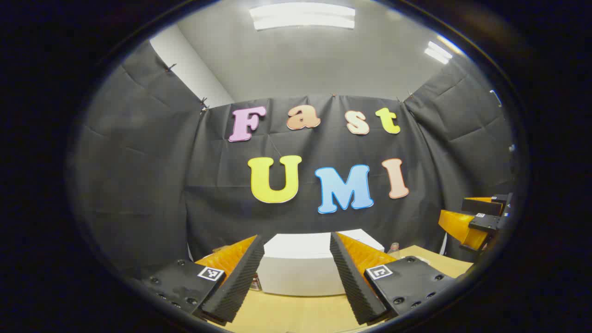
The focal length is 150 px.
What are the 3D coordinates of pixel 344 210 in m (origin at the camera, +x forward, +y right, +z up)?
(0.843, 0.298, -0.291)

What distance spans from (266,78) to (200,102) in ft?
5.16

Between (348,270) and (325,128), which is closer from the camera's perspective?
(348,270)

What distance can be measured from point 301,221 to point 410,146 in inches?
43.70

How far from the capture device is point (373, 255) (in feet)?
0.29

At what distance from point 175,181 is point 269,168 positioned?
0.68 metres

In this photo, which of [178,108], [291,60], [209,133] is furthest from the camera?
[291,60]

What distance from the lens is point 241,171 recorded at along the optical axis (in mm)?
942

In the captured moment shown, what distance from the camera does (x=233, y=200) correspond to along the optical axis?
2.860 feet

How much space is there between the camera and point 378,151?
0.98m

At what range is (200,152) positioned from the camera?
0.96 metres

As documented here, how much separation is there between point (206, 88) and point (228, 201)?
6.812 ft

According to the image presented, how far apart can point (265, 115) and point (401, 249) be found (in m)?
1.57

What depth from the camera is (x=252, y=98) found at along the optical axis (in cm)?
254.2

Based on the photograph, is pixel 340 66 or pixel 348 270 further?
pixel 340 66

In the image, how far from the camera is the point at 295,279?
35.9cm

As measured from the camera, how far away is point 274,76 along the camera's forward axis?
206.9cm

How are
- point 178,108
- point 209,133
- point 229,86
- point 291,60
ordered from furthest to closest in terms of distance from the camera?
point 229,86 → point 291,60 → point 209,133 → point 178,108

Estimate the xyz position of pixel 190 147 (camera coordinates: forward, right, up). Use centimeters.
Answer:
(93.9, -83.4, 19.1)

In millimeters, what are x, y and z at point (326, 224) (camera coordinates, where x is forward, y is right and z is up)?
(823, 184, -381)

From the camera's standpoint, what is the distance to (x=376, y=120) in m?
1.11

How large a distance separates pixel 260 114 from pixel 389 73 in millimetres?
2387
